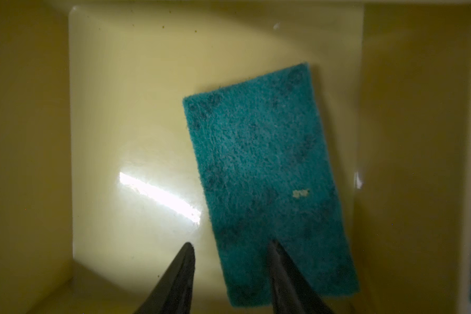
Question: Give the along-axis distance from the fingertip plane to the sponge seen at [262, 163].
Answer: 1.8 centimetres

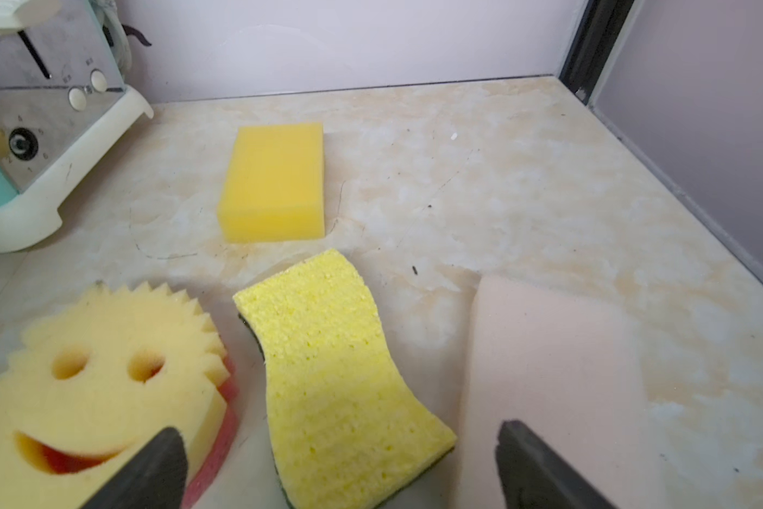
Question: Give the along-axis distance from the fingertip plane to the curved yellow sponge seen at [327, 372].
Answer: 6.4 centimetres

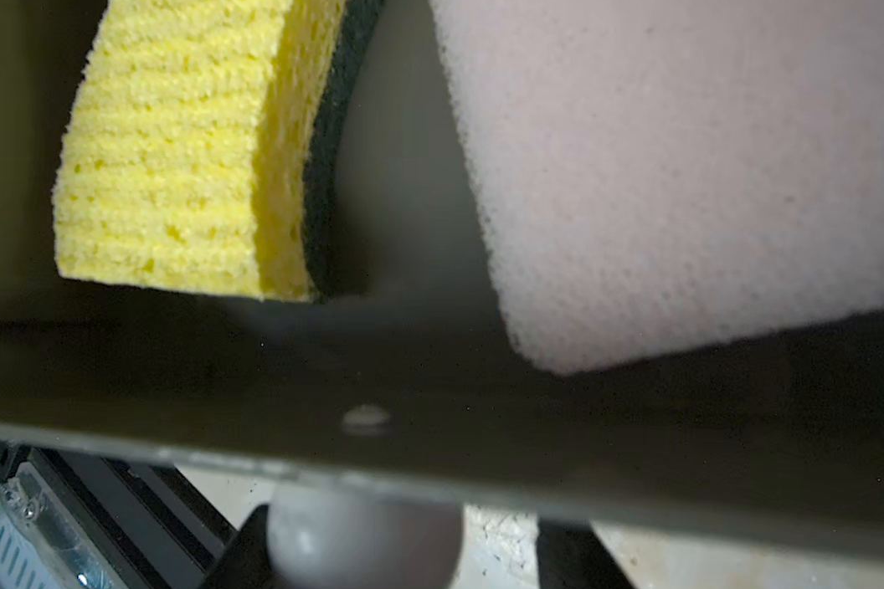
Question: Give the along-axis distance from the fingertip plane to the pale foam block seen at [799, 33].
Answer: 1.8 centimetres

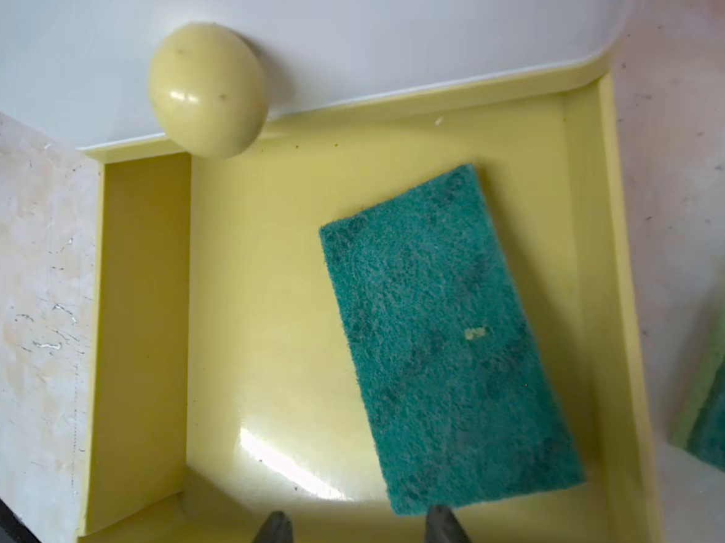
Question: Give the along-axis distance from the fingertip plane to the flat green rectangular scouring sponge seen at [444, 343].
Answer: 7.2 centimetres

